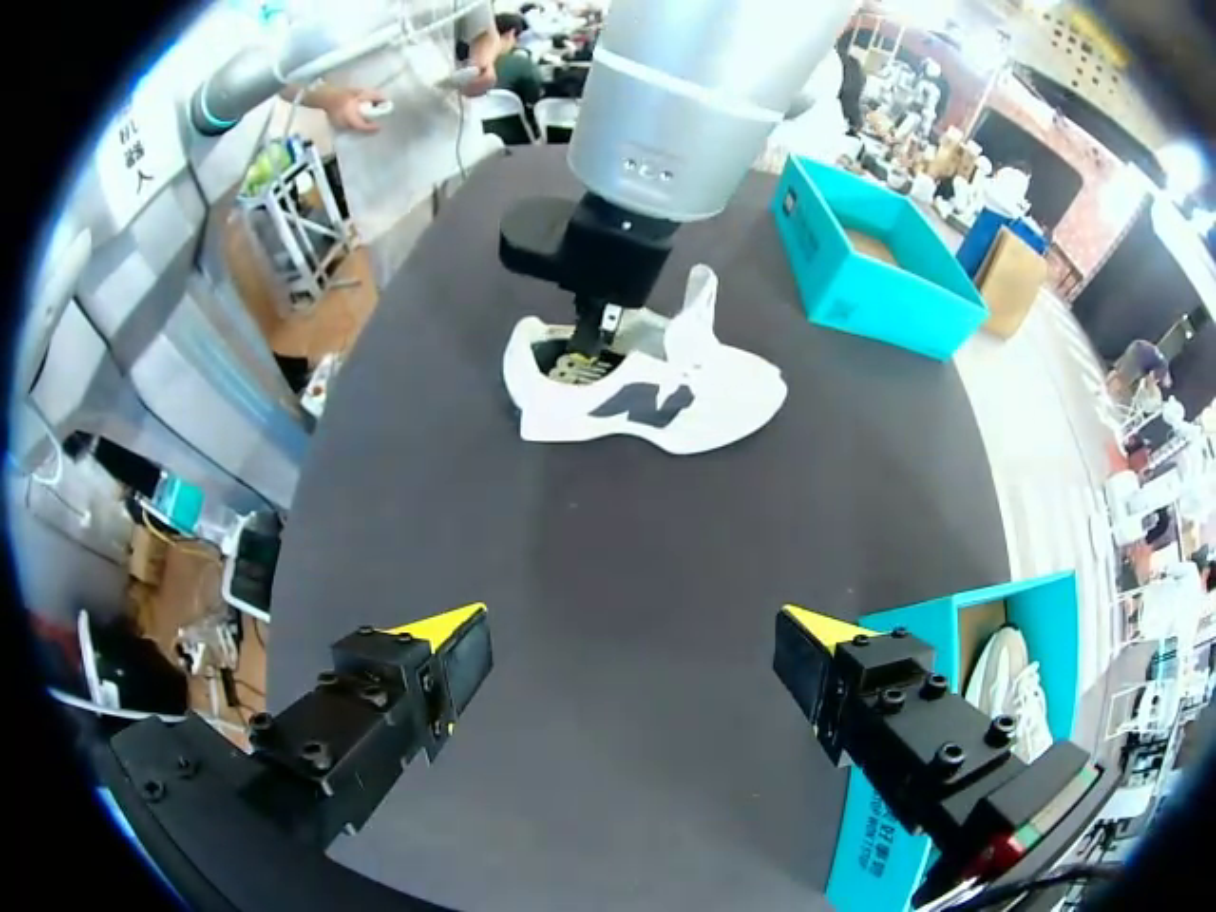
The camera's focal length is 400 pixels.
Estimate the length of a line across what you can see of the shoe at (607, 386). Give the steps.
Real size ≈ 22.3 cm
Endpoints: (522, 413), (736, 348)
Size in the image = sqrt((736 - 522)^2 + (413 - 348)^2) = 224 px
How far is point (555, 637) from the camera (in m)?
0.329
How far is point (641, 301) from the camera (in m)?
0.254
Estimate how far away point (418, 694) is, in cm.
6.1
